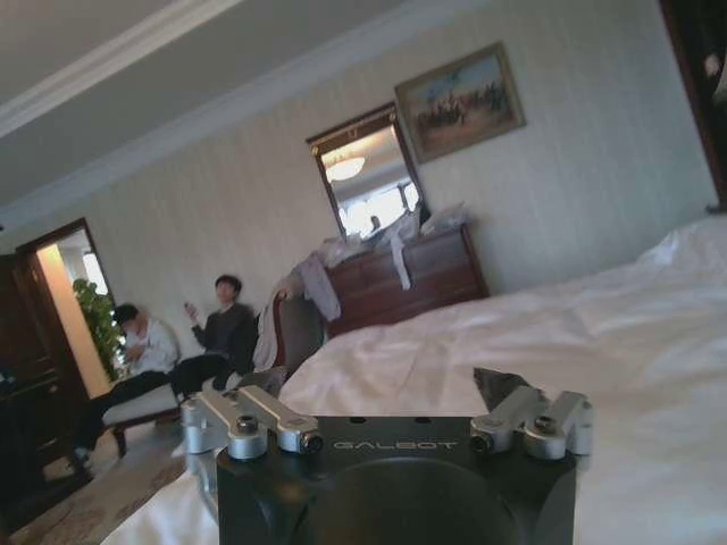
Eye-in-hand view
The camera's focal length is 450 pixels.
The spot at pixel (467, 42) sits 10.5 ft from the camera.
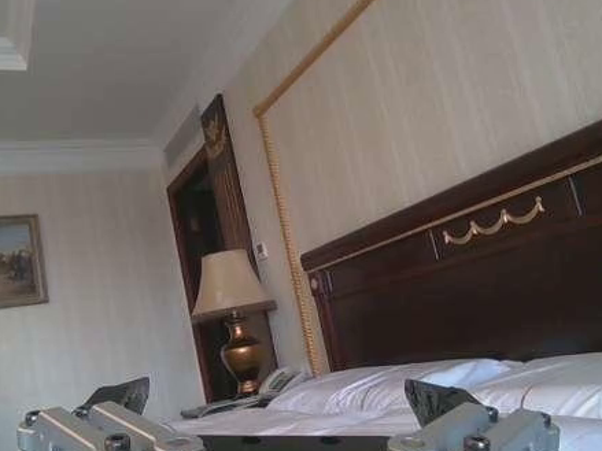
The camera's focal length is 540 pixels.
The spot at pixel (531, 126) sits 5.0 ft from the camera.
